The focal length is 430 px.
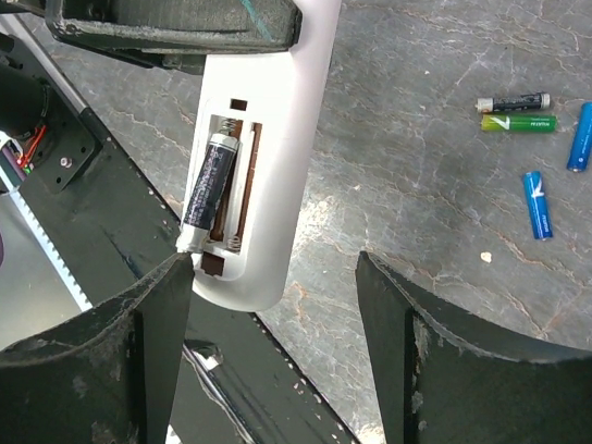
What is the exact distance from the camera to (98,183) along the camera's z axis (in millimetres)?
395

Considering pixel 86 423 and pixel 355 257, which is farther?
pixel 355 257

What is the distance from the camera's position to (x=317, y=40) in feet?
0.431

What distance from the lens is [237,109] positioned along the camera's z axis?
142mm

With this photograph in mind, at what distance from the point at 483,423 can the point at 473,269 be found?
24.0 centimetres

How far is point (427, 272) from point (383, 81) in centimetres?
14.3

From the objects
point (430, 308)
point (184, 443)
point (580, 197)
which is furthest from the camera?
point (184, 443)

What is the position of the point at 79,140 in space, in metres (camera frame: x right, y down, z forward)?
(-0.208, -0.078, 0.398)

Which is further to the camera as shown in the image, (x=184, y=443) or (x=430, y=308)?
(x=184, y=443)

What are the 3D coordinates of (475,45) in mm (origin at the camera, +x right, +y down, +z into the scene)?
(126, -124, 298)

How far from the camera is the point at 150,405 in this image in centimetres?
9.8

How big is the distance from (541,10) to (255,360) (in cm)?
32.0

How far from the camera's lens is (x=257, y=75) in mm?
135

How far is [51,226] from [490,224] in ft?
1.276

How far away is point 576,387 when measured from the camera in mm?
47

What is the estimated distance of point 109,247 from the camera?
383 mm

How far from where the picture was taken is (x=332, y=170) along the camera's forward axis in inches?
12.74

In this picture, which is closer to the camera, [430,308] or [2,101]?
[430,308]

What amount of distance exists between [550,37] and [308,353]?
273 millimetres

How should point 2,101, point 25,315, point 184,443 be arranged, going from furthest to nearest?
point 25,315
point 2,101
point 184,443

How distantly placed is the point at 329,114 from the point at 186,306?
0.229 meters

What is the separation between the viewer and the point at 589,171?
0.884 ft

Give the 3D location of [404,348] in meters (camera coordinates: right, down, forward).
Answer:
(0.024, 0.028, 0.095)
